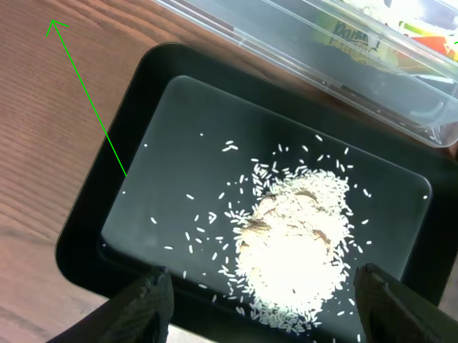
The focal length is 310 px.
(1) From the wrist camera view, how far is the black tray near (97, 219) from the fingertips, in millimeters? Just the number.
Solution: 203
